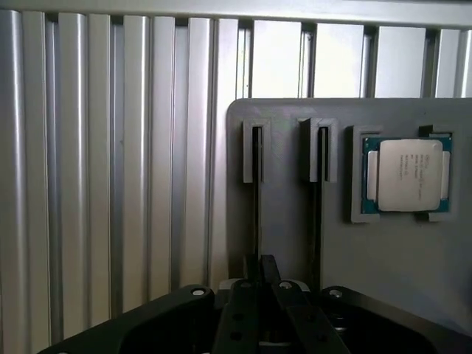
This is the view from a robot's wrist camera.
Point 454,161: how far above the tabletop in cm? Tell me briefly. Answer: It's 1.7 centimeters up.
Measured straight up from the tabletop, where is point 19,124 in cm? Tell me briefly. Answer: Its height is 0.0 centimeters.
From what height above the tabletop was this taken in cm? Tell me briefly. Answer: The camera is at 18.7 centimeters.
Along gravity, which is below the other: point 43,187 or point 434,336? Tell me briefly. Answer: Point 43,187 is lower.
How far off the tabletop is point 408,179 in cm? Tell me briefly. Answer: Its height is 2.0 centimeters.
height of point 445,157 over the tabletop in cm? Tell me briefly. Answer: It's 1.8 centimeters up.
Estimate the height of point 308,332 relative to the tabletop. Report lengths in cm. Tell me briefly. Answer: Its height is 11.4 centimeters.
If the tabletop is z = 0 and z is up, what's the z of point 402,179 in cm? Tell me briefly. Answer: Its height is 2.0 centimeters.
